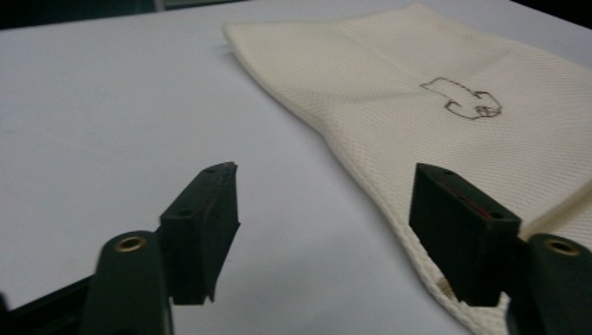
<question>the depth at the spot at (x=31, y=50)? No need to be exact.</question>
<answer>Approx. 28 centimetres.</answer>
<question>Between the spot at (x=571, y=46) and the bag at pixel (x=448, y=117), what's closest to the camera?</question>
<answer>The bag at pixel (x=448, y=117).</answer>
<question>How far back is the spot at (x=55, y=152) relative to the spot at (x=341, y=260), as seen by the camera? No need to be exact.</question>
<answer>Approx. 3 centimetres.</answer>
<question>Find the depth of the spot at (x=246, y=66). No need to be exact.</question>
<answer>Approx. 28 centimetres.</answer>
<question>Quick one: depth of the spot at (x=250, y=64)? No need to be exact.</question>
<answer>Approx. 28 centimetres.</answer>
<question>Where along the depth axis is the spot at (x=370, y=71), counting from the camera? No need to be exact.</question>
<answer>Approx. 29 centimetres.</answer>
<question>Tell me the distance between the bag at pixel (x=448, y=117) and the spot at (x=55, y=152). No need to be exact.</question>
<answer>Approx. 29 centimetres.</answer>
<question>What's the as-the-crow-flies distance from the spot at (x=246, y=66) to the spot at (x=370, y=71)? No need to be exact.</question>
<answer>Approx. 12 centimetres.</answer>
